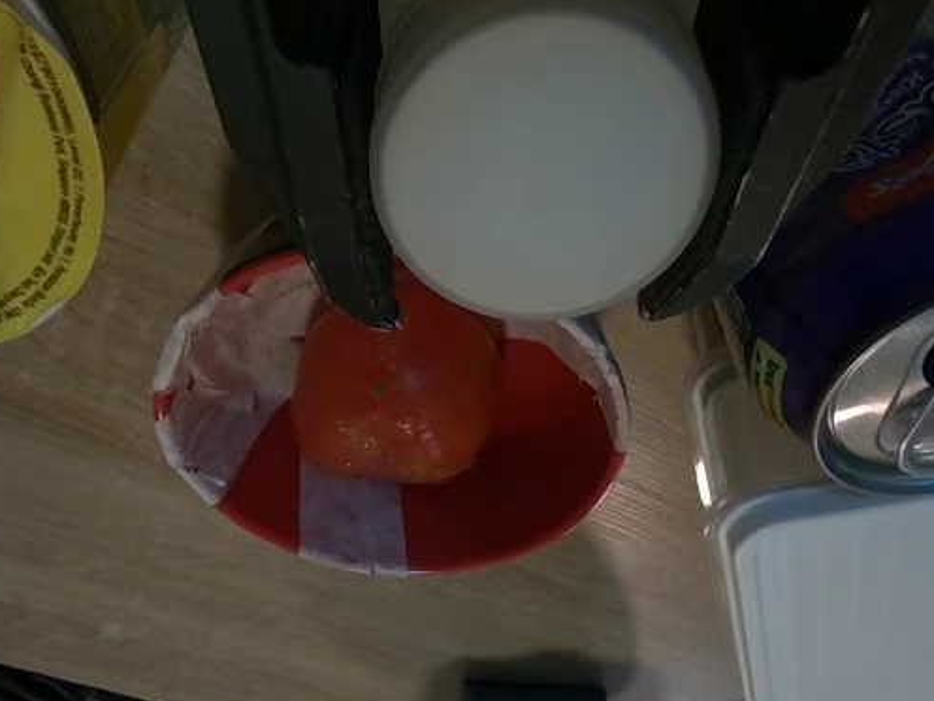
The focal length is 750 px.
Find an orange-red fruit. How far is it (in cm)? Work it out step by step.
Position in the image: (402, 392)
Opposite edges: (297, 362), (501, 389)
Size in pixels = √((501 − 297)² + (389 − 362)²) = 206 px
Real size ≈ 6.5 cm
Depth = focal length × real size / size in pixels = 750 × 6.5 / 206 = 23.7 cm
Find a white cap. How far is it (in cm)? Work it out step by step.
Position in the image: (545, 147)
Opposite edges: (371, 129), (718, 129)
Size in pixels = 718 − 371 = 347 px
Real size ≈ 3.3 cm
Depth = focal length × real size / size in pixels = 750 × 3.3 / 347 = 7.1 cm
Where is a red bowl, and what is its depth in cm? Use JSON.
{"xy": [402, 492], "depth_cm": 26.1}
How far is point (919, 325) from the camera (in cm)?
12.1
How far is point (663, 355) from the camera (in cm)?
26.4
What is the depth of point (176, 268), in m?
0.254
